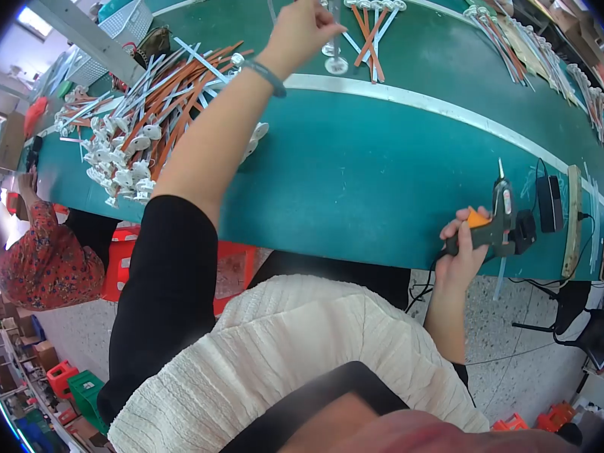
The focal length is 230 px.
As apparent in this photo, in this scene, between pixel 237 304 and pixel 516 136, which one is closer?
pixel 237 304

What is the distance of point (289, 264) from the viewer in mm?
532

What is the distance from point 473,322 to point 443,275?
1052mm

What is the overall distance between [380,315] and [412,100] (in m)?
0.38

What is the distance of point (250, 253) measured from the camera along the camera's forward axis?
38.89 inches

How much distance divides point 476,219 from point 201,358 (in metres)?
0.36

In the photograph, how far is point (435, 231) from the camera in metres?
0.36

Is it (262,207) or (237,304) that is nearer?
(237,304)

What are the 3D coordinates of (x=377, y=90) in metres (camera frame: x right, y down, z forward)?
(0.143, -0.258, 0.370)

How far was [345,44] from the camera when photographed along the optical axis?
386 millimetres

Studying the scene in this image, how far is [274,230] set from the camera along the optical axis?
1.281 feet

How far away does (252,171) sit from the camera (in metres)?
0.40

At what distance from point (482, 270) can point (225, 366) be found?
363 mm

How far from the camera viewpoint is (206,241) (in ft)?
0.83

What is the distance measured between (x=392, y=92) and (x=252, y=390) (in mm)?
487

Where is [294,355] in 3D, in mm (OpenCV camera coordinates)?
(-7, 112, 181)

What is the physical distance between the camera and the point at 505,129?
12.79 inches

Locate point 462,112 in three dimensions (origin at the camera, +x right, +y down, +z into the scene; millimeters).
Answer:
(332, -238, 354)

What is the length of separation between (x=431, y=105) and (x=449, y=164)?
126 mm

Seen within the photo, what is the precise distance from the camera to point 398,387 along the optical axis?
0.567 ft
